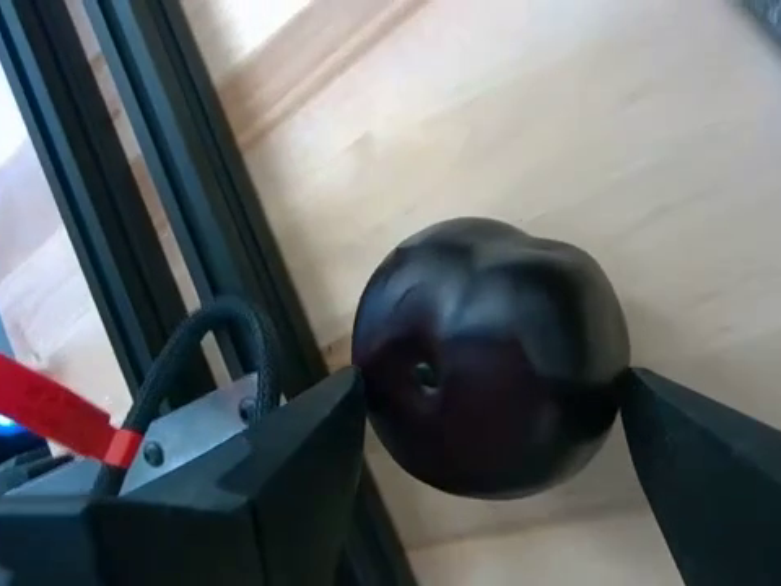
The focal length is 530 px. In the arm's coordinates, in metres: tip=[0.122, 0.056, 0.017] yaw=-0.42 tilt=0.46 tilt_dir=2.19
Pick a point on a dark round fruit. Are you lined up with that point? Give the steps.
Dark round fruit: pixel (490, 380)
Spot straight below the gripper: (497, 390)
Error right in the image: about 0.005 m
Error up in the image: about 0.007 m
Image right, in the arm's axes = (cos(yaw), sin(yaw)) = (cos(-0.42), sin(-0.42)) = (0.913, -0.408)
Image up, in the arm's axes = (-sin(yaw), cos(yaw)) = (0.408, 0.913)
Move = error right * image right + error up * image up = 0.005 * (0.913, -0.408) + 0.007 * (0.408, 0.913) = (0.007, 0.004) m
Goal = tip + move = (0.122, 0.056) + (0.007, 0.004) = (0.129, 0.060) m
Distance to move = sqrt(0.007^2 + 0.004^2) = 0.008 m
Lined up (within 0.02 m)? 0.008 < 0.02, so yes
